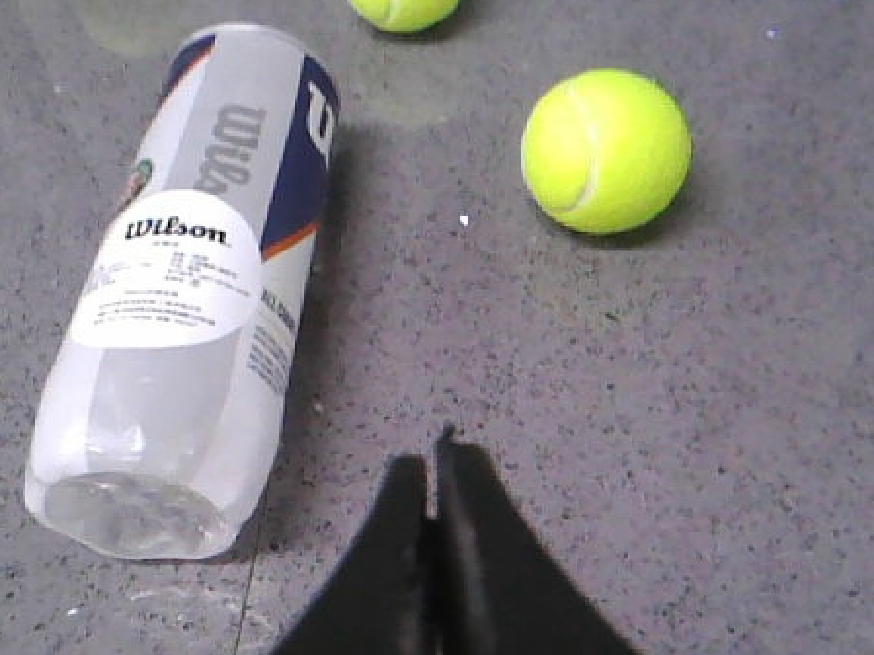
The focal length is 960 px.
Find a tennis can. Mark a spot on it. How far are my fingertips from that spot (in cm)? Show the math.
Where the fingertips would meet: at (445, 523), depth ≈ 11.7 cm
Tennis can: at (194, 285), depth ≈ 30.5 cm
Ahead = object depth - fingertip depth = 30.5 - 11.7 = 18.8 cm
Right of the fingertips ≈ -7.5 cm
Down from the fingertips ≈ -2.4 cm
Straight-line distance = sqrt(ahead^2 + right^2 + down^2) = sqrt(18.8^2 + (-7.5)^2 + (-2.4)^2) = 20.4 cm
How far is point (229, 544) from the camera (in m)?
0.30
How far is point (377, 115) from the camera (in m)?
0.47
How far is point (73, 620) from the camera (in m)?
0.30
